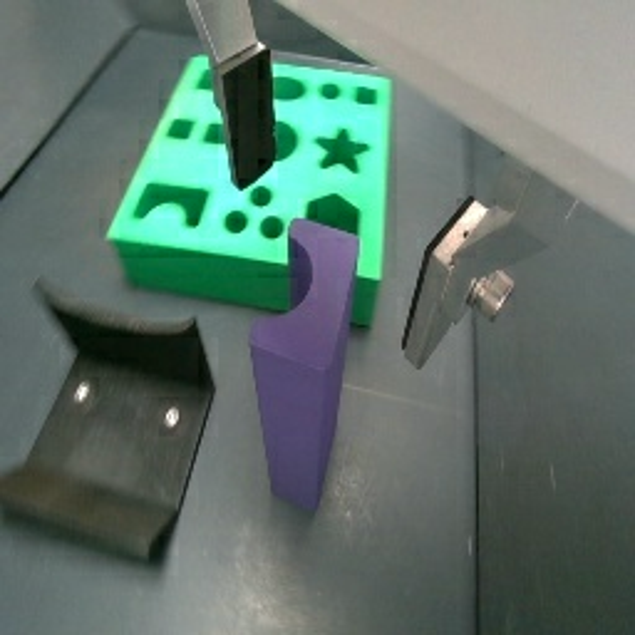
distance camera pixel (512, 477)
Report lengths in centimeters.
roughly 25.9 centimeters
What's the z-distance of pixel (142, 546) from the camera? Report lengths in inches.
roughly 9.0 inches
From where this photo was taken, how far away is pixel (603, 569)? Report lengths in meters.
roughly 0.203 meters
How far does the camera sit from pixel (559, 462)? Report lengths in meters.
roughly 0.241 meters
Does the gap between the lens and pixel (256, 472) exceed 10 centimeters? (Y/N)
Y
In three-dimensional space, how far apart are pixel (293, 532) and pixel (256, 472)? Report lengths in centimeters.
roughly 4.2 centimeters
